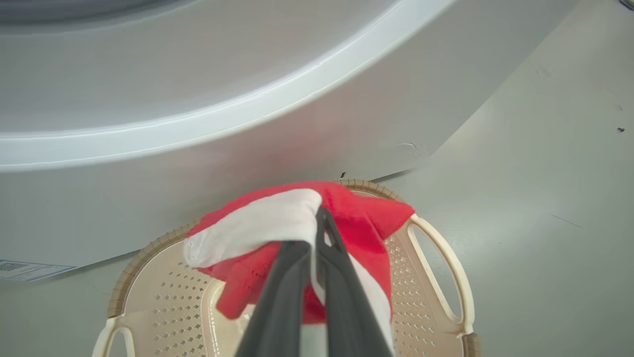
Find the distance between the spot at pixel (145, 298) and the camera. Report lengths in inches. 8.5 in
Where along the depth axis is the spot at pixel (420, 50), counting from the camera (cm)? 14.4 cm
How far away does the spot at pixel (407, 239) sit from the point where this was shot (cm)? 24.1 cm
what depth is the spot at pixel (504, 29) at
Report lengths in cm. 15.3 cm
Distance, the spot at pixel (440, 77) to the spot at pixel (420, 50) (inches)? 1.7 in
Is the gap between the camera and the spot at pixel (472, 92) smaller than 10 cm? no
